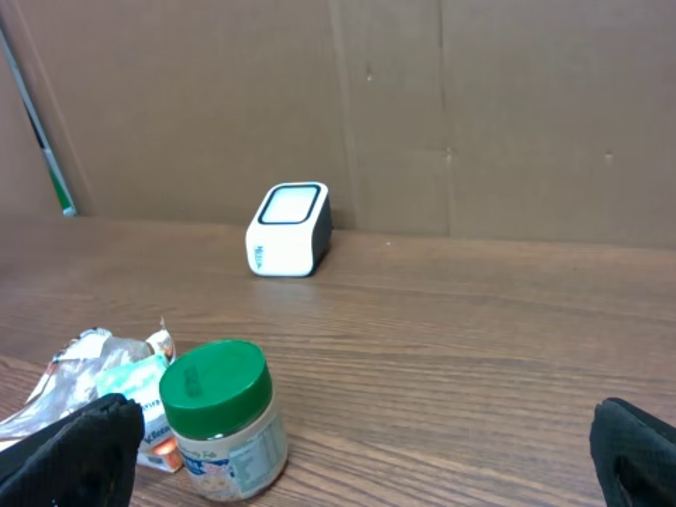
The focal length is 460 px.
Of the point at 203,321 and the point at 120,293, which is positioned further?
the point at 120,293

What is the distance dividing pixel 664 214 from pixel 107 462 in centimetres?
60.2

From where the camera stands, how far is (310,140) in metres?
0.683

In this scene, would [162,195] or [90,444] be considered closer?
[90,444]

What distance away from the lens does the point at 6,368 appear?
19.20 inches

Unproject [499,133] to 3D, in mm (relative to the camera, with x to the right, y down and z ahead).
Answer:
(202, -150, 553)

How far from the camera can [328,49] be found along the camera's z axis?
61.0 cm

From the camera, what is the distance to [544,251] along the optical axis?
0.557 metres

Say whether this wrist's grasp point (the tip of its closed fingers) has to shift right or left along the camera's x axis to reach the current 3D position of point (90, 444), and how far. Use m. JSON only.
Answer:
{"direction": "left", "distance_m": 0.051}

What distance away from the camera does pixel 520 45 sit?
1.643ft

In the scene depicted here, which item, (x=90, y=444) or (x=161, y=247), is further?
(x=161, y=247)

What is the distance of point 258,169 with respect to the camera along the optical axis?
0.753 m

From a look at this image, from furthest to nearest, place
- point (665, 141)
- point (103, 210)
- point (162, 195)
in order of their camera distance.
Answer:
point (103, 210), point (162, 195), point (665, 141)

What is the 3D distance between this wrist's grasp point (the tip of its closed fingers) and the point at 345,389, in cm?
29.8

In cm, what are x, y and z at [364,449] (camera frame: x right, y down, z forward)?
(1.9, 13.9, 32.2)

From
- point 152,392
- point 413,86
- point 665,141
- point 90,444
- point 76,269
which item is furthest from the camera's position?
point 76,269

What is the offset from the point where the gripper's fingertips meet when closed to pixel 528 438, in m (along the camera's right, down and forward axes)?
(0.125, 0.094, 0.211)

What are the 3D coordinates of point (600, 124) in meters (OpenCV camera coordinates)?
(0.301, -0.148, 0.496)

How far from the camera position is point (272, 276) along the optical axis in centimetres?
59.7

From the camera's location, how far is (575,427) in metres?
0.308

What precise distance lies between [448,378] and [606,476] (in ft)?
0.976

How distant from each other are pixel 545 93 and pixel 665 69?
0.392ft

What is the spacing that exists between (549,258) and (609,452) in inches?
19.55

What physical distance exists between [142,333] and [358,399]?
0.271 metres

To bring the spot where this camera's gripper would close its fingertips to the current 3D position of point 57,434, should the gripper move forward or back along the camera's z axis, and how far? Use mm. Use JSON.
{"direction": "back", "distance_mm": 18}

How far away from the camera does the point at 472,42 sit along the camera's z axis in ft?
1.714

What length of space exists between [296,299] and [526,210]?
31.5cm
